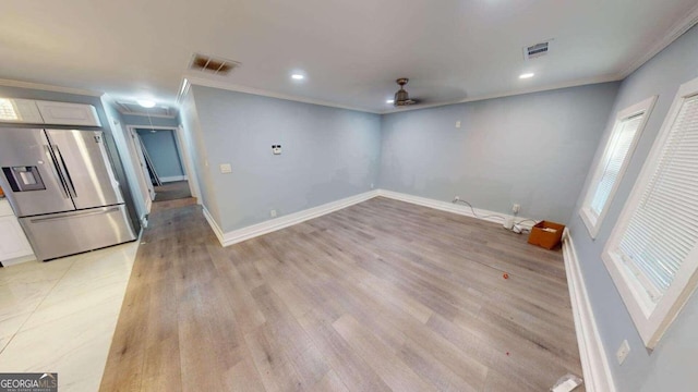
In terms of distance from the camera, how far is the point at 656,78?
1.66 metres

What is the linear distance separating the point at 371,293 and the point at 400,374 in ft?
2.52

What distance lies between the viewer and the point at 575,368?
1354 mm

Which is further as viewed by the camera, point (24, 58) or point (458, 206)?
point (458, 206)

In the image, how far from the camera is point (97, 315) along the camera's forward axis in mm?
1855

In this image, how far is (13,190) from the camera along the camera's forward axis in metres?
2.49

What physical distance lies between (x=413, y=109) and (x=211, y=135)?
406 centimetres

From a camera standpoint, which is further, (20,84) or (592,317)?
(20,84)

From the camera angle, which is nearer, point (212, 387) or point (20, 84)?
point (212, 387)

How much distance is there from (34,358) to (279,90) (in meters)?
3.58

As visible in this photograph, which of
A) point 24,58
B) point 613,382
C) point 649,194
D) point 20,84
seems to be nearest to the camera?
point 613,382

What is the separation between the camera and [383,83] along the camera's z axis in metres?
2.83

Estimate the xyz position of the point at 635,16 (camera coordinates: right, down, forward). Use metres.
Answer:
(1.97, -1.24, 1.35)

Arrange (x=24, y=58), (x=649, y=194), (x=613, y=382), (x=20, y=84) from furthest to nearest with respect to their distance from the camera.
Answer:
(x=20, y=84)
(x=24, y=58)
(x=649, y=194)
(x=613, y=382)

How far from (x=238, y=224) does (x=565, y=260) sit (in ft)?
15.2

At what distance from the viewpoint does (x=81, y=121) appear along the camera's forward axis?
9.21 feet

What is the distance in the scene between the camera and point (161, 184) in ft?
26.1

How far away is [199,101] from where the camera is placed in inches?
103

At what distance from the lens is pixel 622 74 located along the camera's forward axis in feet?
7.83

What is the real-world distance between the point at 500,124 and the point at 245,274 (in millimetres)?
4695

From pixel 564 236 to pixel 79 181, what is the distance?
7104 millimetres

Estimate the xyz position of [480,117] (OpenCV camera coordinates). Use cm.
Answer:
(248, -149, 371)

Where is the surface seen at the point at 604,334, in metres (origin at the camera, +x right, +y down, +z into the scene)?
(1.76, 0.96, 1.35)
